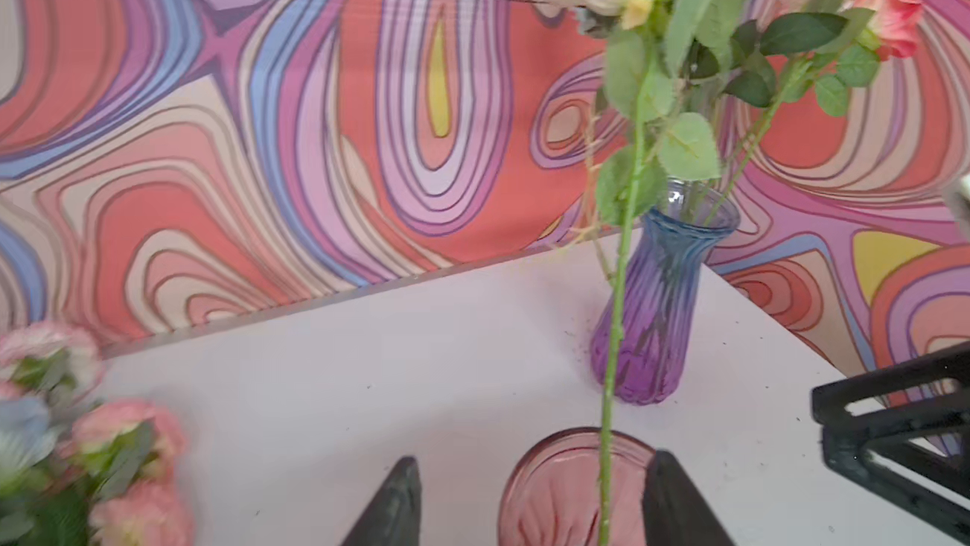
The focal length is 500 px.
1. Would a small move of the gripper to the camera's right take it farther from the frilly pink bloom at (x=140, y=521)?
yes
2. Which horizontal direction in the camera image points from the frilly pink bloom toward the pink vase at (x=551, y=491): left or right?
right
